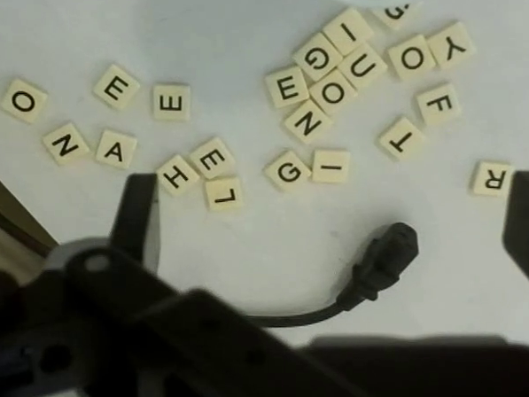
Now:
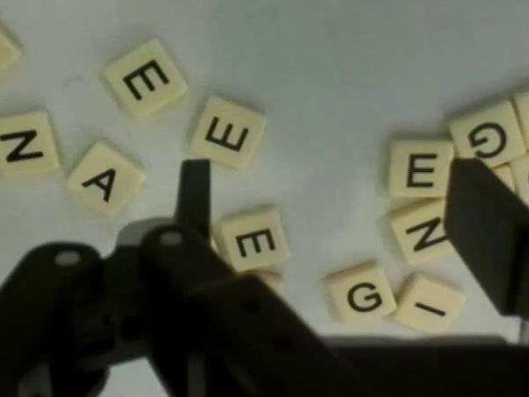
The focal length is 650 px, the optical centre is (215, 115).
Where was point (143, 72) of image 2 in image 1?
[113, 84]
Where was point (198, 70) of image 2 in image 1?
[142, 72]
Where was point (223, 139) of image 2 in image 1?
[170, 106]
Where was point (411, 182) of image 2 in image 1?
[285, 96]
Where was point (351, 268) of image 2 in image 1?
[275, 157]
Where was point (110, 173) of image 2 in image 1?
[117, 145]
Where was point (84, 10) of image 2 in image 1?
[71, 61]
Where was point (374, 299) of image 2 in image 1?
[295, 171]
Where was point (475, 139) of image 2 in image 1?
[309, 60]
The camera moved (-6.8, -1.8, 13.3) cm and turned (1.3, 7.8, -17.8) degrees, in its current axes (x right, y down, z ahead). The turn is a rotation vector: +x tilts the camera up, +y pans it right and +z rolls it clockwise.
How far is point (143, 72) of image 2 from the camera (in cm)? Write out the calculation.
In image 1: (113, 84)
Lens distortion: small
With the camera's turn undone = (113, 84) rotated by (-1.3, -7.8, 17.8) degrees = (34, 53)
Parallax in x = 34 - 143 = -109 px
Pixels from centre = 34 - 215 = -181 px
Depth = (focal length * move right - pixels from centre * move ahead) / parallax = (650 * (-6.8) - (-181) * 13.3) / (-109) = (-4420 - (-2407.3)) / (-109) = -2012.7 / (-109) = 18.5 cm
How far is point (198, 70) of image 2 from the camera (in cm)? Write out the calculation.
In image 1: (142, 72)
Lens distortion: small
With the camera's turn undone = (142, 72) rotated by (-1.3, -7.8, 17.8) degrees = (67, 51)
Parallax in x = 67 - 198 = -131 px
Pixels from centre = 67 - 215 = -148 px
Depth = (focal length * move right - pixels from centre * move ahead) / parallax = (650 * (-6.8) - (-148) * 13.3) / (-131) = (-4420 - (-1968.4)) / (-131) = -2451.6 / (-131) = 18.7 cm
